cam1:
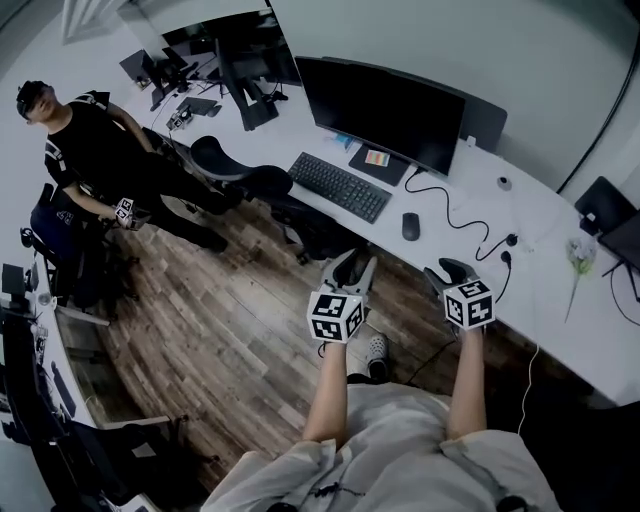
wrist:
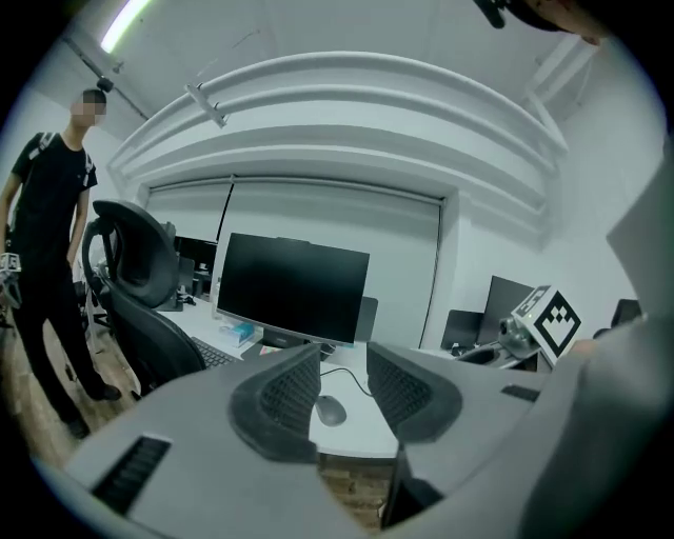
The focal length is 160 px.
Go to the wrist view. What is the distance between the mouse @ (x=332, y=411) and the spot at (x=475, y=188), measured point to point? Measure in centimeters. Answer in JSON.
{"answer_cm": 143.9}
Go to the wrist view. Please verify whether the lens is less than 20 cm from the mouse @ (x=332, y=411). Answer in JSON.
{"answer": false}
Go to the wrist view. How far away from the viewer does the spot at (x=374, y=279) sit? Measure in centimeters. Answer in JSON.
{"answer_cm": 107.5}
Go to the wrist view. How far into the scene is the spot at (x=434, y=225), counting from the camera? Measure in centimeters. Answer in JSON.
{"answer_cm": 106.3}
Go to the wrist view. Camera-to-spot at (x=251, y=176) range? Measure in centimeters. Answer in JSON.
{"answer_cm": 114.9}
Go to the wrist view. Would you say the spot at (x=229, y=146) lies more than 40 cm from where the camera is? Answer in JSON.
{"answer": true}
